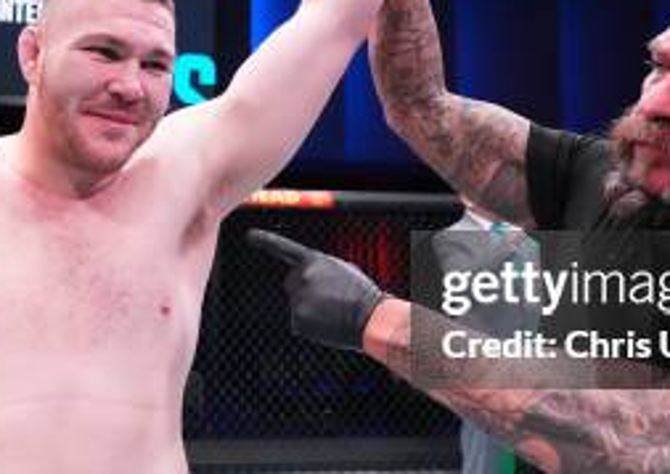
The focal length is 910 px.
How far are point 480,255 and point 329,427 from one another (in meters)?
4.79

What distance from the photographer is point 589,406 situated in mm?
1352

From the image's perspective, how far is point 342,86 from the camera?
9470 mm

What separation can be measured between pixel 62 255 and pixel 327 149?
7799 mm

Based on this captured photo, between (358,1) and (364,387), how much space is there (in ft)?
23.8

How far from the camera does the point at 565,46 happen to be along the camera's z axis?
1027 cm

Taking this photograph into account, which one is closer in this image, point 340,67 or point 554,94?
point 340,67

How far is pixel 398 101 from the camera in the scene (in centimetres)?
215

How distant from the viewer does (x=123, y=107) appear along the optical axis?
5.11 feet

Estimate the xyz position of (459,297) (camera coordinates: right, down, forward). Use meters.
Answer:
(0.36, 0.17, 2.77)

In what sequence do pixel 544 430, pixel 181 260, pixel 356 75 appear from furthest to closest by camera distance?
pixel 356 75, pixel 181 260, pixel 544 430

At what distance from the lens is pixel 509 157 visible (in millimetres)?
2091

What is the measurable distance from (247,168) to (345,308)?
426 mm

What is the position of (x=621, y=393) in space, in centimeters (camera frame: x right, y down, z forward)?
(41, 22, 138)

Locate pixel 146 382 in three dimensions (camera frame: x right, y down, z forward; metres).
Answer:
(-0.33, 0.25, 1.61)

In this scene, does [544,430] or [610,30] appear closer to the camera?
[544,430]

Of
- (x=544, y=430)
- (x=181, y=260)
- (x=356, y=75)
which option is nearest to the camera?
(x=544, y=430)

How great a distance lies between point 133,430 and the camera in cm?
159

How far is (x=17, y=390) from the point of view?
4.92 feet

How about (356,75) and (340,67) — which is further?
(356,75)

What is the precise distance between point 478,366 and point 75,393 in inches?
25.9

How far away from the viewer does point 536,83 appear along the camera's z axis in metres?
9.95

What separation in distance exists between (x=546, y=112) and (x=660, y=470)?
899 centimetres
